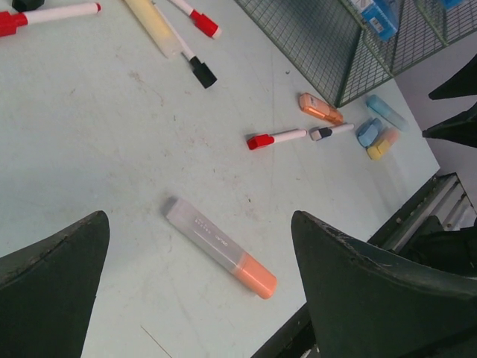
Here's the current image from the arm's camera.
**Question:** If the robot clears objects from left to right in the image, which does it pick first, the orange highlighter at pixel (185, 218) or the yellow highlighter at pixel (376, 151)?
**Answer:** the orange highlighter

**Question:** In a copy of this image mirrored top-to-bottom, is the orange highlighter at pixel (185, 218) to the left or right of the yellow highlighter at pixel (376, 151)?
**Answer:** left

**Question:** Suppose the picture is drawn on a screen starting at its top row. Which shows up first, the orange highlighter at pixel (185, 218) or the yellow highlighter at pixel (376, 151)?
**Answer:** the yellow highlighter

